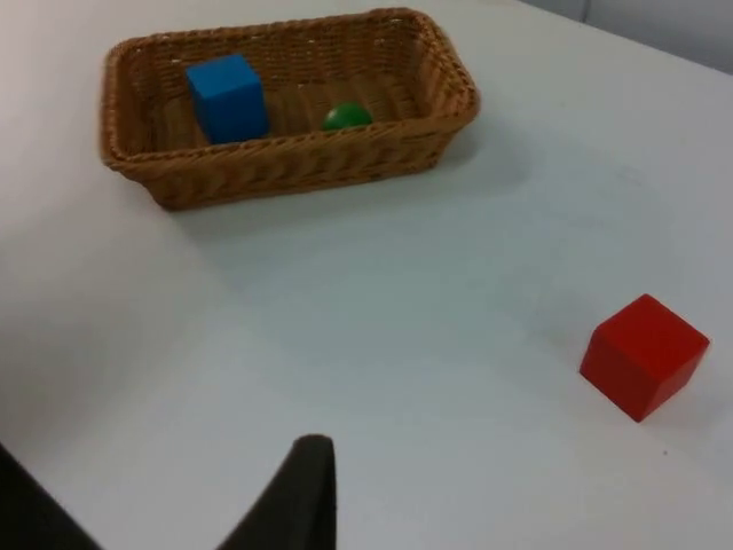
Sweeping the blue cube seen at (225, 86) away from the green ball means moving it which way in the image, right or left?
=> left
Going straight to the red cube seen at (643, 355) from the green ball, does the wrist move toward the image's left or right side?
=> right
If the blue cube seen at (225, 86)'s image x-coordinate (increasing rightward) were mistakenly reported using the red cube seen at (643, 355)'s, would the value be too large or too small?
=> too large
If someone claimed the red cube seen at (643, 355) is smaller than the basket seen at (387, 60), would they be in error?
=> no
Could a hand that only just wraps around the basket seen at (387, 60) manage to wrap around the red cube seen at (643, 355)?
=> yes
